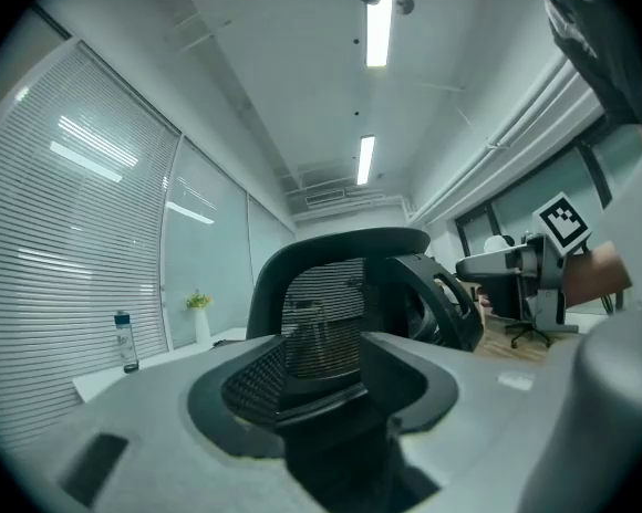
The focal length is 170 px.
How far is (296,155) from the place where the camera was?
2652 mm

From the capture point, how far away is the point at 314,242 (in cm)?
15.5

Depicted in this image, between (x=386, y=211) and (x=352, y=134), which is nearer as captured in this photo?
(x=352, y=134)

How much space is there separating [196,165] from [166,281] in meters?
0.969

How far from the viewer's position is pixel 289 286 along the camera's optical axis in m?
0.173

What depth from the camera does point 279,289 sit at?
16.8 cm

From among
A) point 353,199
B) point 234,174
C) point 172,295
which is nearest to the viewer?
point 172,295

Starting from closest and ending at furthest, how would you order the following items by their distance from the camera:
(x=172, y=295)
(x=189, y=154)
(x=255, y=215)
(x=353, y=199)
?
1. (x=172, y=295)
2. (x=189, y=154)
3. (x=255, y=215)
4. (x=353, y=199)

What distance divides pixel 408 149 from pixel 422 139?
327mm

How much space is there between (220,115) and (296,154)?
4.733 feet

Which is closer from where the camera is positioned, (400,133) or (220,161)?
(220,161)

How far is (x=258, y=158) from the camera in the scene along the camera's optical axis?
2.347m

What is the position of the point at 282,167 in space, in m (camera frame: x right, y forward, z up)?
(-0.749, 3.019, 1.762)

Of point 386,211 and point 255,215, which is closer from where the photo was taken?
point 255,215

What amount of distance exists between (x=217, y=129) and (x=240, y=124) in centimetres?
70.4

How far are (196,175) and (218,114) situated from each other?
96.6 centimetres

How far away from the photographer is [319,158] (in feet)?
9.341

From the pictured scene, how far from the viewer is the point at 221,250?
1.342m

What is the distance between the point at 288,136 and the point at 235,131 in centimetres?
83.2

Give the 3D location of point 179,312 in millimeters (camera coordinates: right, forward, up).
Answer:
(-865, 815, -346)

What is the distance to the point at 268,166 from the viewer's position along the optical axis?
2751mm

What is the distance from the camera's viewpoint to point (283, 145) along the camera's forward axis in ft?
7.773

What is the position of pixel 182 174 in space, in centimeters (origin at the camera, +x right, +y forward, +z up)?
(-102.4, 94.3, 61.1)
